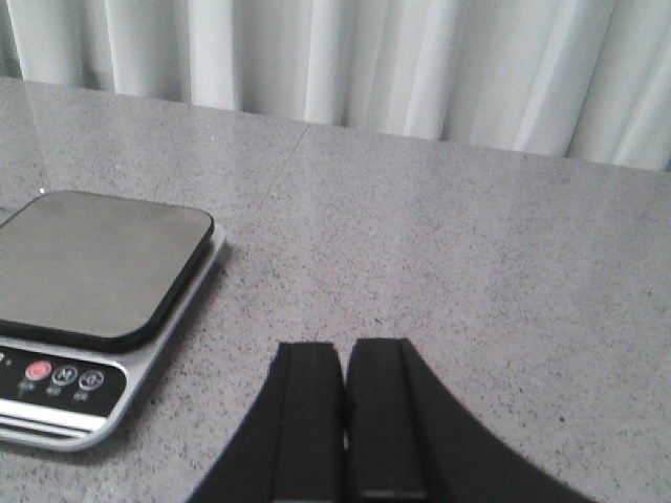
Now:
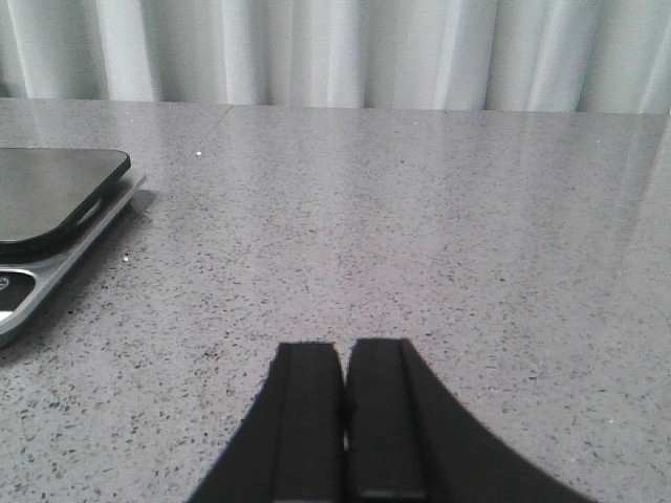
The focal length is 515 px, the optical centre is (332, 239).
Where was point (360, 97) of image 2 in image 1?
[438, 127]
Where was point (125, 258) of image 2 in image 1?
[202, 335]
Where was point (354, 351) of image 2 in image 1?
on the gripper
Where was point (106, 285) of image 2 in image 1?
[185, 371]
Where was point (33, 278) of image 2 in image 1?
[124, 374]
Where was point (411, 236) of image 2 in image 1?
[474, 342]
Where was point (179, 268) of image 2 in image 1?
[251, 357]
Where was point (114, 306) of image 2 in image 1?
[191, 400]
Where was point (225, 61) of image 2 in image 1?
[308, 79]
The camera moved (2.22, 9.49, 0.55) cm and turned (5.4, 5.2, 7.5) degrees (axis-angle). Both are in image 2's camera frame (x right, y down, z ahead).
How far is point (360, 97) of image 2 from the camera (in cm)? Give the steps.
Same point in image 1: (438, 127)
Lens distortion: small
Without the rotation = (438, 127) rotated by (-5.4, -5.2, -7.5) degrees = (377, 169)
Shift in y = 169 - 97 = 72 px
Pixels from centre = 169 - 239 = -70 px
Depth = (focal length × move down - pixels from centre × move ahead) / shift = (515 × 9.49 - (-70) × 0.55) / 72 = (4887.35 - (-38.5)) / 72 = 4925.85 / 72 = 68.4 cm
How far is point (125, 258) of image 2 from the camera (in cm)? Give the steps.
Same point in image 1: (202, 335)
Lens distortion: small
Without the rotation = (202, 335) rotated by (-5.4, -5.2, -7.5) degrees = (165, 410)
Shift in y = 410 - 258 = 152 px
Pixels from centre = 410 - 239 = 171 px
Depth = (focal length × move down - pixels from centre × move ahead) / shift = (515 × 9.49 - 171 × 0.55) / 152 = (4887.35 - 94.05) / 152 = 4793.3 / 152 = 31.5 cm
